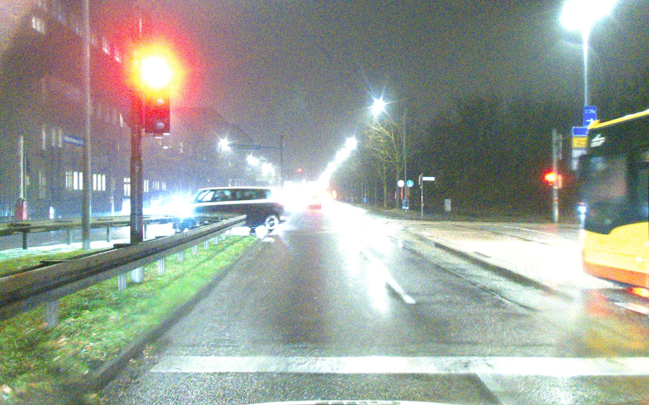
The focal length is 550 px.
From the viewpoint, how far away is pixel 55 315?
564 centimetres

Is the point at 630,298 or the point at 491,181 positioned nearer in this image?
the point at 630,298

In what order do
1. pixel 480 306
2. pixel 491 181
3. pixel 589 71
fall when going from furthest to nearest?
pixel 491 181 → pixel 589 71 → pixel 480 306

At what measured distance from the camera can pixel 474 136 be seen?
68.0m

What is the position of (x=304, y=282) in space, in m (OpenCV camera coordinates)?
(-0.47, 1.49, 10.17)

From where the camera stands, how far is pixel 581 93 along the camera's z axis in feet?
85.6

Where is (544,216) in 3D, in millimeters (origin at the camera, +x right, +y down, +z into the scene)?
(16644, 1299, 42356)

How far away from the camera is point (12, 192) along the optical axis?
36632 mm

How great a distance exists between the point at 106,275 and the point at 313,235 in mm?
15917

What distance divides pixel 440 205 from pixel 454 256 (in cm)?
4865

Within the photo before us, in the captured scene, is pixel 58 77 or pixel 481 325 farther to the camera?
pixel 58 77

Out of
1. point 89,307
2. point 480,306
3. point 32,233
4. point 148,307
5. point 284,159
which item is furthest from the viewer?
point 284,159

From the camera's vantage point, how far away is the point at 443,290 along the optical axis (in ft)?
30.9

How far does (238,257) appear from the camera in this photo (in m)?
12.6

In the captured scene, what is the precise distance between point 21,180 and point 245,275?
106 ft

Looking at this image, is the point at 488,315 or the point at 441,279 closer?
the point at 488,315

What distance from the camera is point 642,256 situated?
828cm

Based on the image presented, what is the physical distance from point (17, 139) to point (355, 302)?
3606 cm

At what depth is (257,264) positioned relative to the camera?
1259 cm

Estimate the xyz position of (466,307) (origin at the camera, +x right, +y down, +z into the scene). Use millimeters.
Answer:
(2001, 1510, 7955)

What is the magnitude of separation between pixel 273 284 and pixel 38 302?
580cm

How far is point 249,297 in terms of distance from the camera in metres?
8.58

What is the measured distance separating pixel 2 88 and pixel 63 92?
15.8 meters
